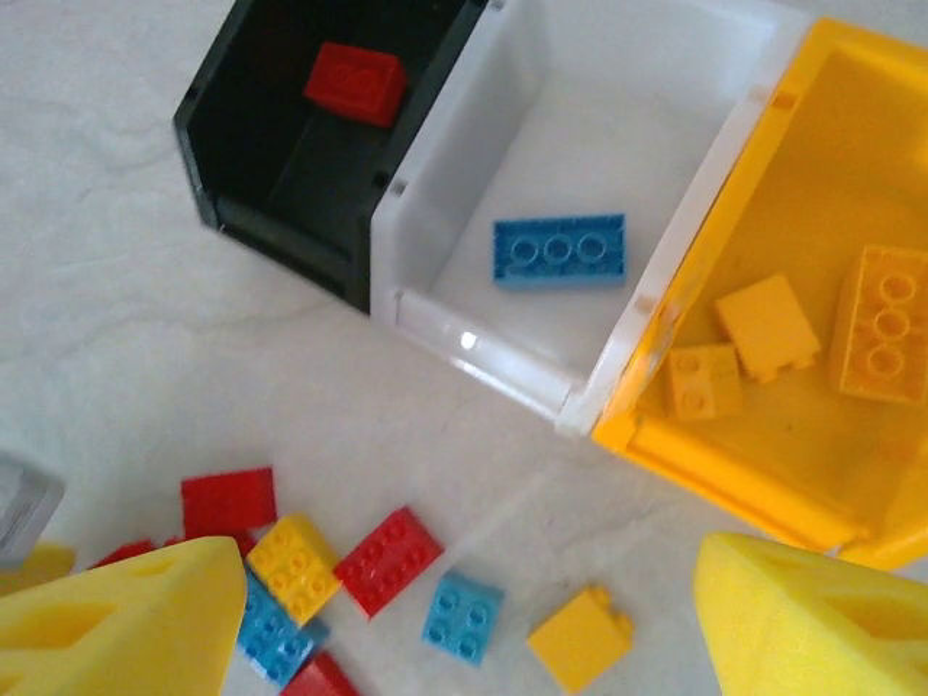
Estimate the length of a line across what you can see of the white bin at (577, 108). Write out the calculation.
Physical size ≈ 12.0 cm
Opposite edges: (442, 90), (697, 228)
Apparent size = √((697 − 442)² + (228 − 90)²) = 290 px
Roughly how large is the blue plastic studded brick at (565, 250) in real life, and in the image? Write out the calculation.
Physical size ≈ 6.4 cm
Opposite edges: (495, 254), (626, 248)
Apparent size = √((626 − 495)² + (254 − 248)²) = 131 px
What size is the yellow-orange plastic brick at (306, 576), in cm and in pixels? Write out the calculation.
Physical size ≈ 4.7 cm
Opposite edges: (270, 531), (326, 601)
Apparent size = √((326 − 270)² + (601 − 531)²) = 90 px
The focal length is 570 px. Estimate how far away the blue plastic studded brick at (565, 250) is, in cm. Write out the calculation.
Depth = focal length × physical size ÷ apparent size = 570 × 6.4 ÷ 131 = 27.8 cm
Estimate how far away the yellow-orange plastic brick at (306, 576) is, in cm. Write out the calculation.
Depth = focal length × physical size ÷ apparent size = 570 × 4.7 ÷ 90 = 29.8 cm
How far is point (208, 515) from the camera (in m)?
0.313
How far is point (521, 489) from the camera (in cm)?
29.2
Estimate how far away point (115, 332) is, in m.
0.366
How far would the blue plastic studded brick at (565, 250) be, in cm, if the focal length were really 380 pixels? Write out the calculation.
Depth = focal length × physical size ÷ apparent size = 380 × 6.4 ÷ 131 = 18.6 cm
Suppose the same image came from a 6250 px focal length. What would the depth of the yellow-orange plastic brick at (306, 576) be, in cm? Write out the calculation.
Depth = focal length × physical size ÷ apparent size = 6250 × 4.7 ÷ 90 = 326.4 cm
